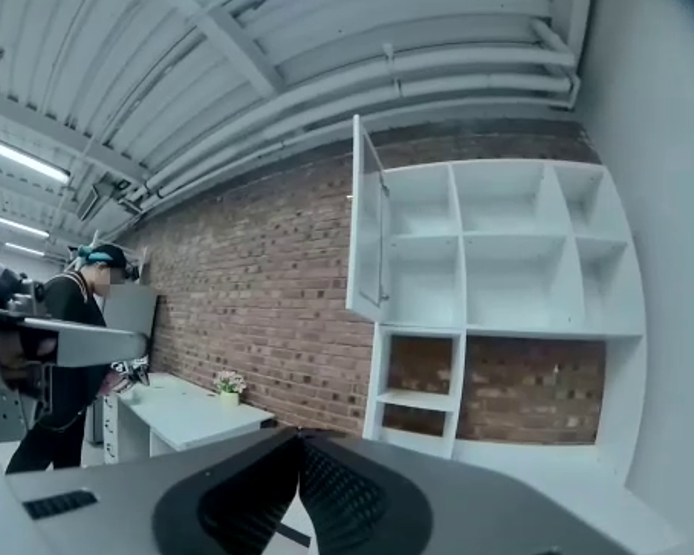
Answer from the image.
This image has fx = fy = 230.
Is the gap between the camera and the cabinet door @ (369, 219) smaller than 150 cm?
Yes

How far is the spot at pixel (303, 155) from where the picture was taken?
164 cm

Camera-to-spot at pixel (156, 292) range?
171 cm

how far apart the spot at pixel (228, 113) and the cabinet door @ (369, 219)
180 cm

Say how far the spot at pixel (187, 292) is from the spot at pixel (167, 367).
70 cm

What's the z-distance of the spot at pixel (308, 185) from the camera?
153 cm

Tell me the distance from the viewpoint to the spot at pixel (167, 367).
150 cm

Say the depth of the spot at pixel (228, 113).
159 cm

